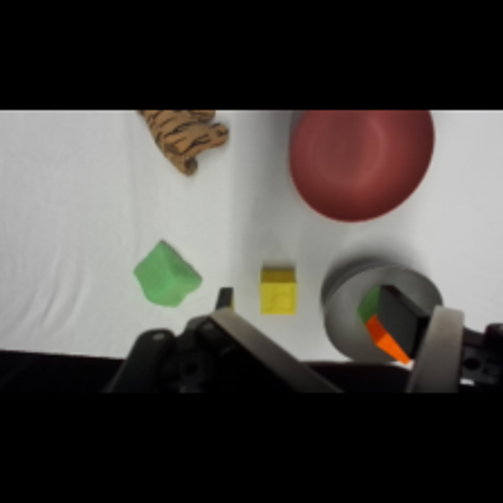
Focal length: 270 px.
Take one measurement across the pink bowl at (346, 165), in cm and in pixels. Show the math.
Physical size ≈ 17.3 cm
Opposite edges: (290, 166), (427, 166)
Size in pixels = 427 - 290 = 137 px
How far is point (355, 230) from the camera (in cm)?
43.4
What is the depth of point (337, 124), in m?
0.377
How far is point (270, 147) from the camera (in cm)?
39.5
